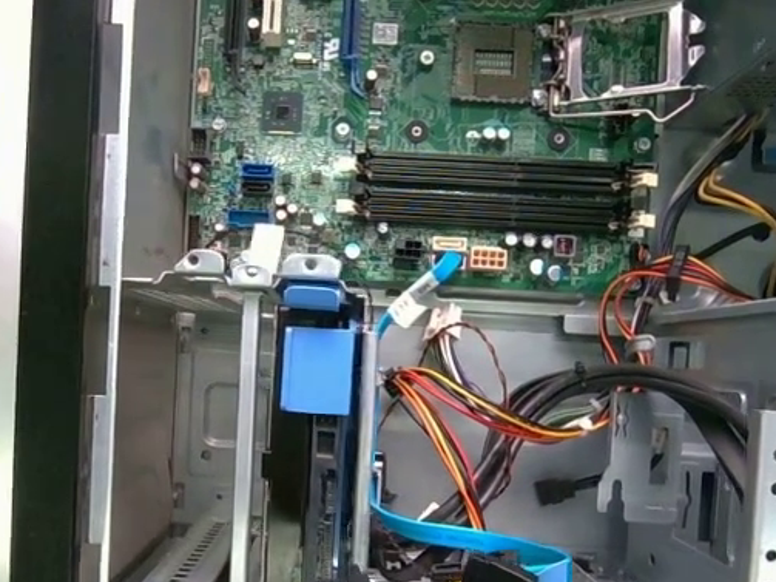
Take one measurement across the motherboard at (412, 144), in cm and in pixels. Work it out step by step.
Physical size ~ 24.2 cm
Endpoints: (192, 144), (654, 144)
Apparent size = 654 - 192 = 462 px
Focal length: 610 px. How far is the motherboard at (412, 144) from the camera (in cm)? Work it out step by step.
Depth = focal length * physical size / apparent size = 610 * 24.2 / 462 = 32.0 cm
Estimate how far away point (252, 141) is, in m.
0.33
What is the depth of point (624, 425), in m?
0.28
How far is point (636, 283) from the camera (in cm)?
31.7
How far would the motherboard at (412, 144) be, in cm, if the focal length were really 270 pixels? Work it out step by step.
Depth = focal length * physical size / apparent size = 270 * 24.2 / 462 = 14.1 cm
